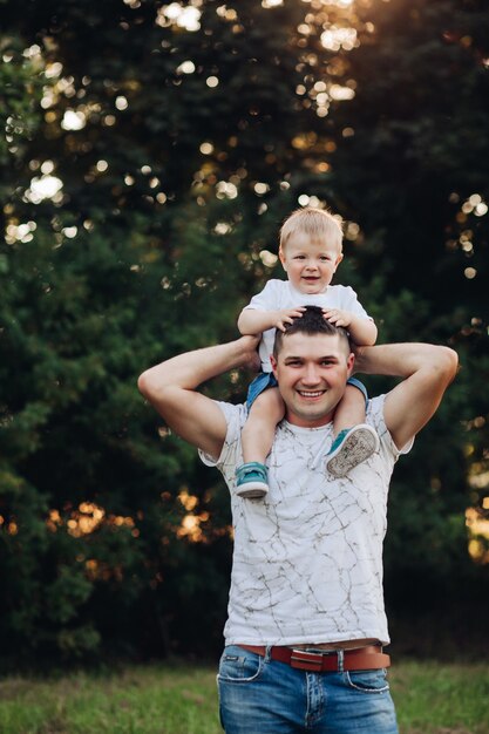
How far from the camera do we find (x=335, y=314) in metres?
3.16

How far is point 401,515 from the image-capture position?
10.4 meters

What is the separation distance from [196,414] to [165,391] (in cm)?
12

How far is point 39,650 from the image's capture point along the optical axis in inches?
390

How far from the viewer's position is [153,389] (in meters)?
3.11

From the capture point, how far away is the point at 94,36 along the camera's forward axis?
1163 centimetres

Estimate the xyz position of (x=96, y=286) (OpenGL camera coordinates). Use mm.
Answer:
(-1413, 768, -10219)

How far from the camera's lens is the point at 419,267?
41.2 ft

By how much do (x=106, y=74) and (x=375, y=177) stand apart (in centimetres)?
323

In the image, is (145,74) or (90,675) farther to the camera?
(145,74)

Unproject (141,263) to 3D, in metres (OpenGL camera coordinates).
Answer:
(-0.99, 1.00, -10.27)

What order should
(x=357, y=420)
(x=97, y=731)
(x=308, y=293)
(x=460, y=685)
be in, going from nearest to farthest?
1. (x=357, y=420)
2. (x=308, y=293)
3. (x=97, y=731)
4. (x=460, y=685)

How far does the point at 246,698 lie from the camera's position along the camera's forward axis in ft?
8.94

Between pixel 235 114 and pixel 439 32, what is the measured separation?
240 cm

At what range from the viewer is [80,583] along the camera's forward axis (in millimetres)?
8836

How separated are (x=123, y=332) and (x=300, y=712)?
7.57 metres

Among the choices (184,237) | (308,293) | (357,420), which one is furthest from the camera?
(184,237)

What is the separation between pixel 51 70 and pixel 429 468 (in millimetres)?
6113

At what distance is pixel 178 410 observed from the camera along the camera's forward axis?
3088 mm

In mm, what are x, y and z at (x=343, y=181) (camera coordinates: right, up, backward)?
(1102, 2080, -11961)

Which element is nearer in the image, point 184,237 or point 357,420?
point 357,420

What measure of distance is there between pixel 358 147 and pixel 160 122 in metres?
2.39

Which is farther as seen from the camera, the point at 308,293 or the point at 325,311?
the point at 308,293
